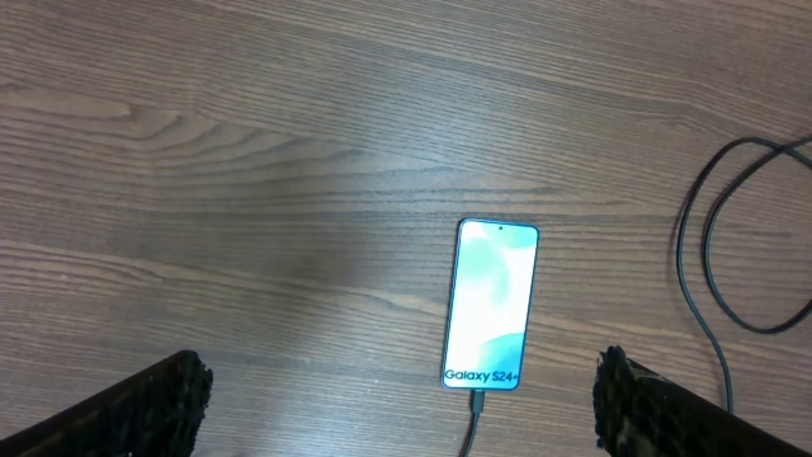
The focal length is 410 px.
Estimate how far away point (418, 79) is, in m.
0.357
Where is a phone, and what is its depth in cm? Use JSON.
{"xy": [497, 245], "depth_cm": 37.3}
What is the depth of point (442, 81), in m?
0.360
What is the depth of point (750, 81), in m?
0.402
